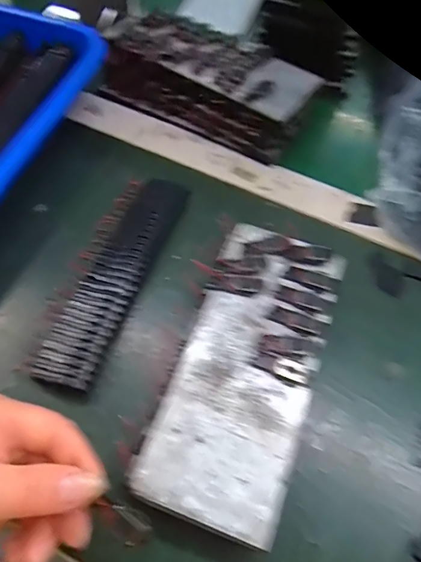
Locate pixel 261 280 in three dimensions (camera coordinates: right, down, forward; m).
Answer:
(0.036, -0.001, 0.304)

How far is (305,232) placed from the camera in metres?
0.34

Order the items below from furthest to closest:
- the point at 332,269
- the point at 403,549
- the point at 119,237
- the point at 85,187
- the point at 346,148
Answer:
the point at 346,148 → the point at 85,187 → the point at 119,237 → the point at 332,269 → the point at 403,549

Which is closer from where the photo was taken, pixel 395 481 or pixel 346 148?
pixel 395 481

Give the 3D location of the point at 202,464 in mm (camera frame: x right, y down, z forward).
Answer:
(-4, 103, 244)

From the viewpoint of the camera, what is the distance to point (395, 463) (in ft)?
0.90

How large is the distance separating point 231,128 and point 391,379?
0.824ft

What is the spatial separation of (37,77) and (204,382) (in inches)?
13.48

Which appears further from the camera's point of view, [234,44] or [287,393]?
[234,44]

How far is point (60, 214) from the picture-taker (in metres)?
0.37

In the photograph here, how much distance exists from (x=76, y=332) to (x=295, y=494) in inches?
6.91

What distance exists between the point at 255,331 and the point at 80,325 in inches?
4.72

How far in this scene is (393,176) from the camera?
0.38m

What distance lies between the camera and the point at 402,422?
11.37 inches

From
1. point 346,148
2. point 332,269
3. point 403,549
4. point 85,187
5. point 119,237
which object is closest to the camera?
point 403,549

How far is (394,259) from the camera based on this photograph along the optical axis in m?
0.35

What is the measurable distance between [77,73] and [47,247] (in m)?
0.16

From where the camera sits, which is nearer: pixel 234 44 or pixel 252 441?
pixel 252 441

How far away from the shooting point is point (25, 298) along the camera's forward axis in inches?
13.78

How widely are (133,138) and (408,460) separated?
344mm

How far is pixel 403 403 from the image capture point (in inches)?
11.61

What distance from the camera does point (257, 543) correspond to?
0.23 metres

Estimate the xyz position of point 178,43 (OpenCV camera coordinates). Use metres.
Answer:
(-0.031, -0.226, 0.411)
